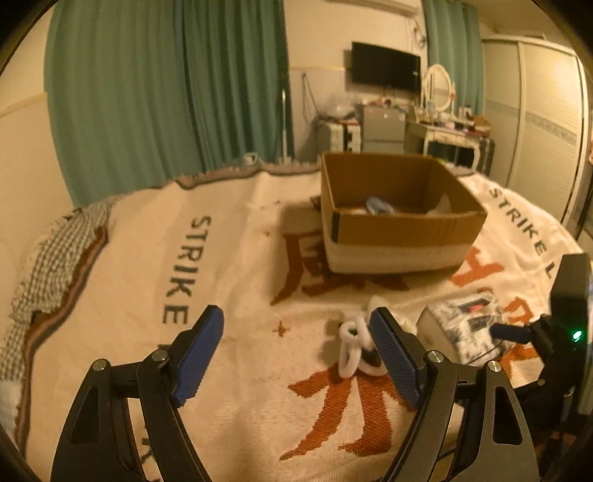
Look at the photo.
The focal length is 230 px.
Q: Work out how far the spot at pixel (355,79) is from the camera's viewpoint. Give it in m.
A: ~1.550 m.
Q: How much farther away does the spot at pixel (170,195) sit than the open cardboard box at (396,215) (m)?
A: ~0.253 m.
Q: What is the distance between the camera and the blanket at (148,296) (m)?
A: ~0.287 m.
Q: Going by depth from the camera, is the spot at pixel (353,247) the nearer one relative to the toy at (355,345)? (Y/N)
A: N.
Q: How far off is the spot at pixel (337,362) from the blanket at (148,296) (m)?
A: ~0.276 m.
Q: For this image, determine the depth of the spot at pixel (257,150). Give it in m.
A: ~1.985 m.
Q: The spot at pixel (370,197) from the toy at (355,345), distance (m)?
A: ~0.286 m.
